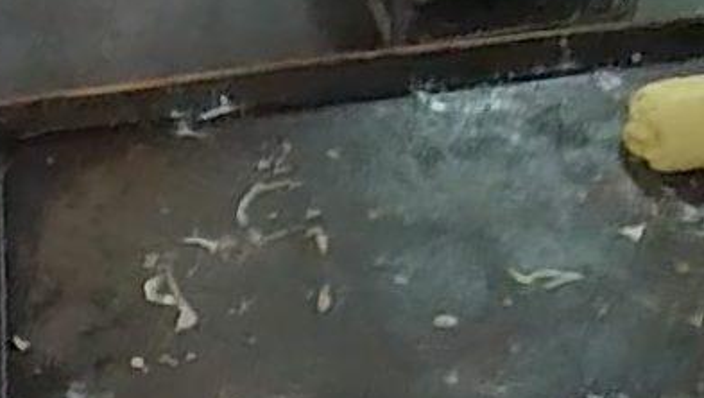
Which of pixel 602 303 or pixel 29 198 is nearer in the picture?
pixel 602 303

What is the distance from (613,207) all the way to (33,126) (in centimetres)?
43.2

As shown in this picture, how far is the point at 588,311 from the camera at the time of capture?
70.4cm

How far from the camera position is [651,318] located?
0.70m

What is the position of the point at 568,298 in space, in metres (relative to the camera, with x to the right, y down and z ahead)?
(0.141, 0.065, 0.712)

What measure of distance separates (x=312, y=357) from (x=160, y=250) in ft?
0.45

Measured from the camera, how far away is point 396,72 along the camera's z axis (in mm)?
850

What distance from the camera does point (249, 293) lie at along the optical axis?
0.71 metres

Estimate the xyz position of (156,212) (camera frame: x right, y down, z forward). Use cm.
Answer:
(-13.6, 0.9, 77.2)

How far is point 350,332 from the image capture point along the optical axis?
68.9 centimetres

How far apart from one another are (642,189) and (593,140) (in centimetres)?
6.0

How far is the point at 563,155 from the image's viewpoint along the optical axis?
813mm

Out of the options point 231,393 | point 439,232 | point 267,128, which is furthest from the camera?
point 267,128

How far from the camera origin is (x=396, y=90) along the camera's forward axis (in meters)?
0.86

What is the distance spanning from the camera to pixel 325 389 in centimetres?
65.9

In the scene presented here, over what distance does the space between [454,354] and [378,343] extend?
0.155ft

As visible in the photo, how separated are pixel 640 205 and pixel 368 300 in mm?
210

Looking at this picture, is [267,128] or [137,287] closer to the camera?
[137,287]

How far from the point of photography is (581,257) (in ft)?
2.41

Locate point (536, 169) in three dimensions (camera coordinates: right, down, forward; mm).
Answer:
(135, -22, 801)

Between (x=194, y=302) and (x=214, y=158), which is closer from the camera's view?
(x=194, y=302)

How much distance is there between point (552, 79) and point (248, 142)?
0.801 ft

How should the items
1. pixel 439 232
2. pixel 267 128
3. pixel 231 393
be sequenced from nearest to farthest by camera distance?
1. pixel 231 393
2. pixel 439 232
3. pixel 267 128
